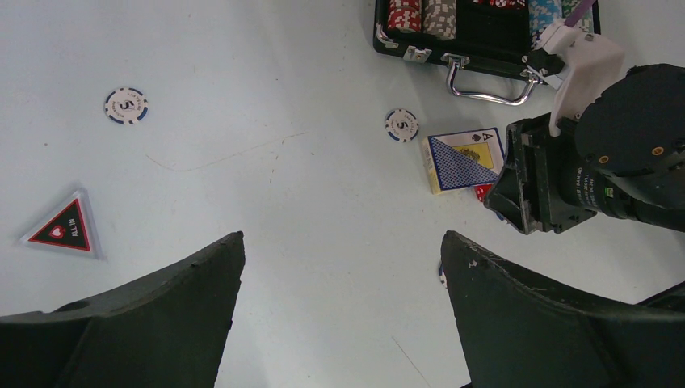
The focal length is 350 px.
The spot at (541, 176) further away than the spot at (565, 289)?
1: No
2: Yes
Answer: 2
